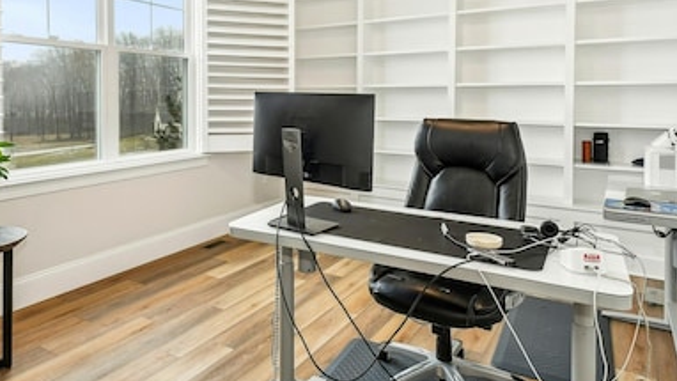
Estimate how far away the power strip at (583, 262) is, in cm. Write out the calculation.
Opposite edges: (558, 258), (602, 263)
Physical size ≈ 12.4 cm
Apparent size = √((602 − 558)² + (263 − 258)²) = 44 px
Focal length ≈ 490 px
Distance = focal length × physical size / apparent size = 490 × 12.4 / 44 = 138.1 cm
